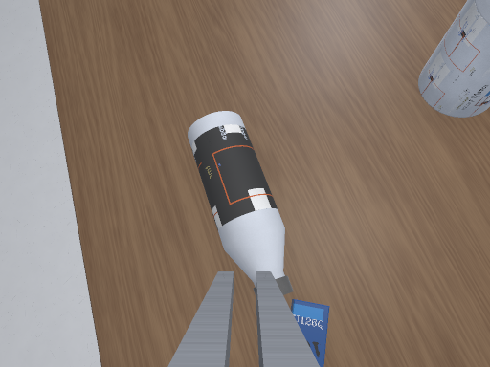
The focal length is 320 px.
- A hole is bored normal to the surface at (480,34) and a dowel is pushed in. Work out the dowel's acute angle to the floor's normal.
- 90°.
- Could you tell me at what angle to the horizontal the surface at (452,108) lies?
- 90°.
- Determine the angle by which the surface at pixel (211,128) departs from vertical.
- 83°.
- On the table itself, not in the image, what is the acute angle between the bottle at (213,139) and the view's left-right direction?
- 71°.
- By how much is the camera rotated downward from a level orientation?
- 70°.
